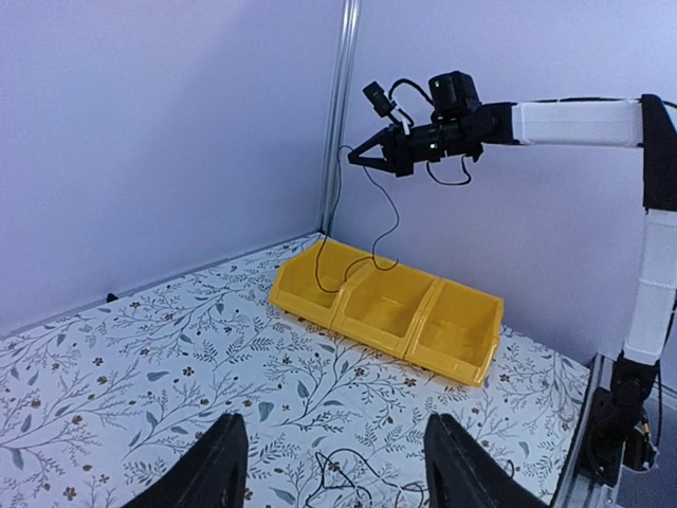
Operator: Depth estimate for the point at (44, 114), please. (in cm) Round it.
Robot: around 39cm
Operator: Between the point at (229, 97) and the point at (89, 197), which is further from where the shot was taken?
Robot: the point at (229, 97)
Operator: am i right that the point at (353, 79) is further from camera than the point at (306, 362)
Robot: yes
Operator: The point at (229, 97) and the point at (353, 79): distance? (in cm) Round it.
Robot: around 33cm
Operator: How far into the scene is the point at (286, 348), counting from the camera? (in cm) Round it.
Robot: around 53cm
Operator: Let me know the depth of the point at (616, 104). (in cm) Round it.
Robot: around 31cm
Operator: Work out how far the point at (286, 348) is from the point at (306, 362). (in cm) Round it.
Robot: around 4cm
